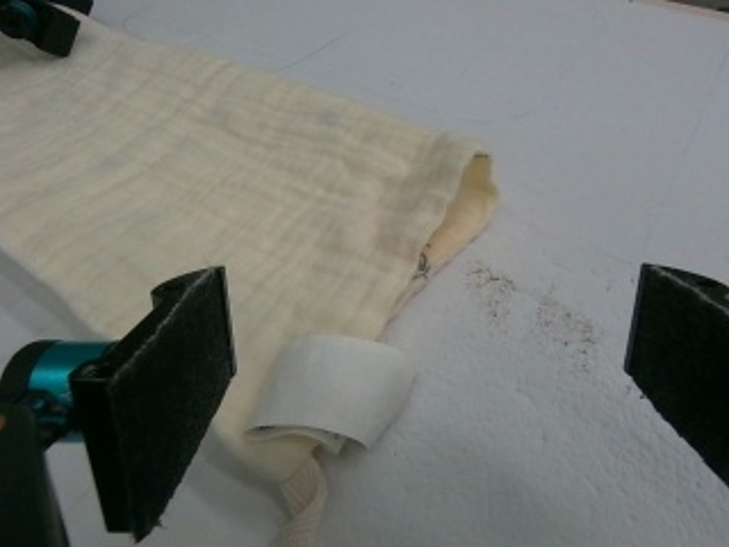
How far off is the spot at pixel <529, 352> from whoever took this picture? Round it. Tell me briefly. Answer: 6in from the camera.
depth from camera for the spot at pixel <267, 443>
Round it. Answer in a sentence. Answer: That's 5in.
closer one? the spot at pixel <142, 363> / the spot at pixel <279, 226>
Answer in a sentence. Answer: It looks like the spot at pixel <142, 363> is nearer.
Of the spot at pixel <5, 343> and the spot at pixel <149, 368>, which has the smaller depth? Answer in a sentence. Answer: The spot at pixel <149, 368> is nearer.
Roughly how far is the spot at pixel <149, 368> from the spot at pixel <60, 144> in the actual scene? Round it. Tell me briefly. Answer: Straight line: 8in.
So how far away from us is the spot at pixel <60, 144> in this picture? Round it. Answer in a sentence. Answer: The camera is 9in from the spot at pixel <60, 144>.
